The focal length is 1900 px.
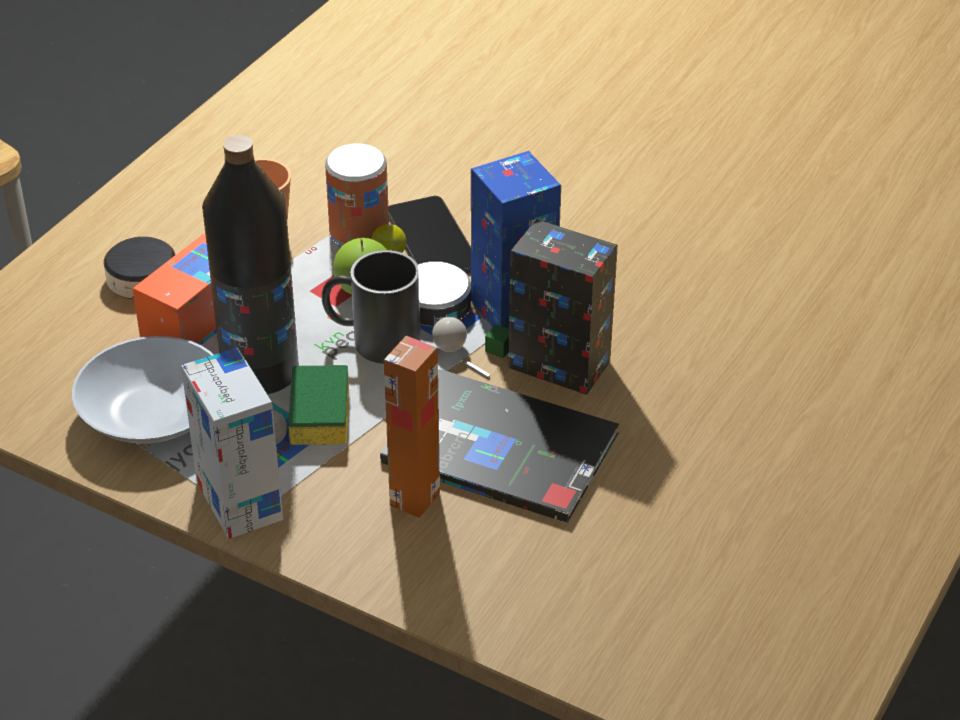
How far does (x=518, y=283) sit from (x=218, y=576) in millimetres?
997

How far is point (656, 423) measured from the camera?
209.6 cm

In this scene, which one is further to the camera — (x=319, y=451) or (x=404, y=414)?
(x=319, y=451)

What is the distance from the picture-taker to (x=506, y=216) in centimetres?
209.0

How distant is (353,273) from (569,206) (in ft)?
1.247

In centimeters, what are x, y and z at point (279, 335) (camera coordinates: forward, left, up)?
(208.3, 22.0, 2.7)

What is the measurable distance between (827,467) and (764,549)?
145mm

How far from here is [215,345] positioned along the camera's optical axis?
2.190 m

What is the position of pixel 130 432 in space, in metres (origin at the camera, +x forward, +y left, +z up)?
(2.075, 0.381, -0.079)

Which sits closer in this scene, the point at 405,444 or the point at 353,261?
the point at 405,444

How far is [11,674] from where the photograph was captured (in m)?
2.729

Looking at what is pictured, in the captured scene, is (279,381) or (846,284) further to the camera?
(846,284)

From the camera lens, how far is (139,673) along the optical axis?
2731 millimetres

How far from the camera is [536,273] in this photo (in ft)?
6.736

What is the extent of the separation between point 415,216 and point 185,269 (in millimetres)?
327

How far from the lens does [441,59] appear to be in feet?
8.688

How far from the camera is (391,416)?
6.268ft
